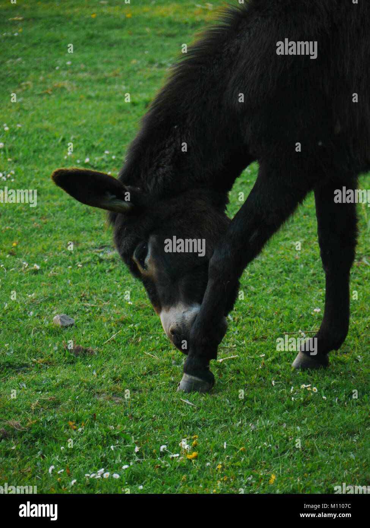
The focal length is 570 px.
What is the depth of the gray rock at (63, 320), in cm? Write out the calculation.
Opposite edges: (52, 320), (74, 320)
Real size ~ 22.0 cm
Size in the image = 74 - 52 = 22 px
Distance from the camera = focal length * real size / size in the image = 570 * 22.0 / 22 = 570.0 cm
